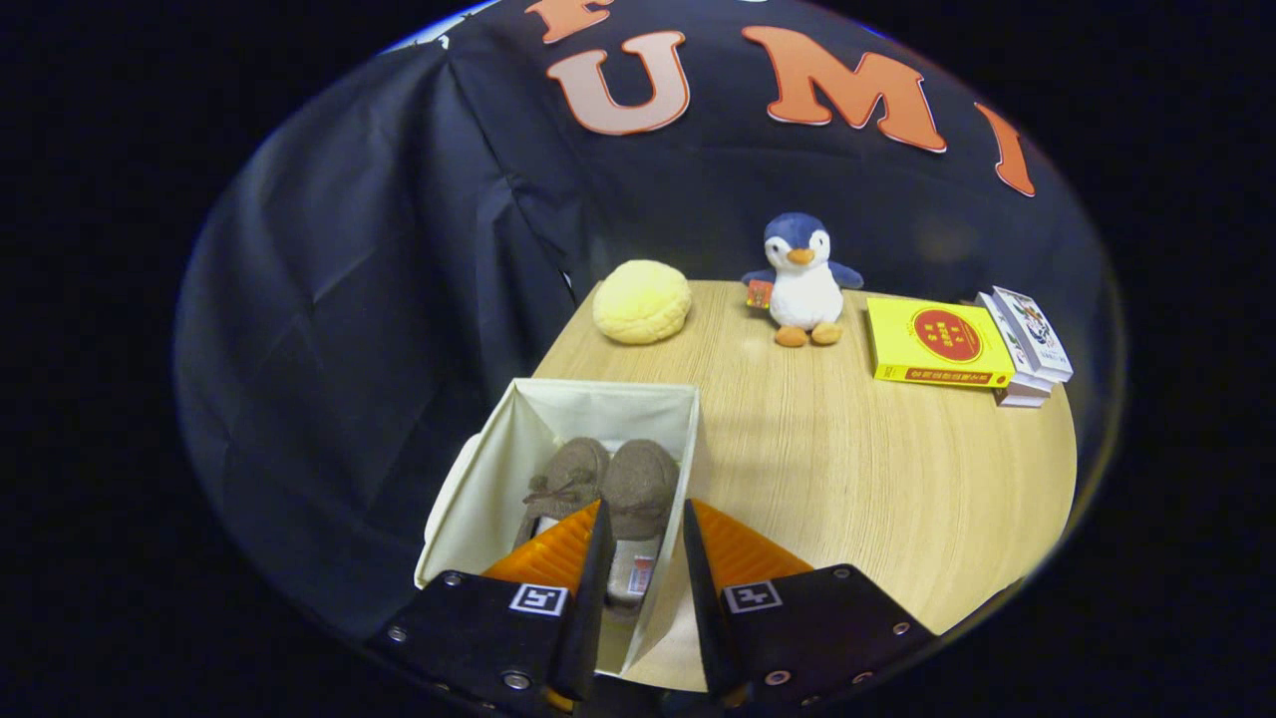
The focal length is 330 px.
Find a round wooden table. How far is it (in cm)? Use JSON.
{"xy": [847, 469], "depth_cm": 32.5}
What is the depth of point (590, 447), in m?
0.328
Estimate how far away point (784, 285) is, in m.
0.447
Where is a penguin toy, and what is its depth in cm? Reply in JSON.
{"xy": [801, 279], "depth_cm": 42.5}
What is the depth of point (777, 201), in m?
0.511
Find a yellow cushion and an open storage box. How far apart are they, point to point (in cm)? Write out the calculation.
Yellow cushion: at (642, 301), depth ~ 47.7 cm
Open storage box: at (478, 489), depth ~ 25.0 cm
Offset in the image plane ~ 28.2 cm
Depth offset = 47.7 - 25.0 = 22.7 cm
Straight-line distance = sqrt(offset in the image plane**2 + depth offset**2) = sqrt(28.2**2 + 22.7**2) = 36.2 cm
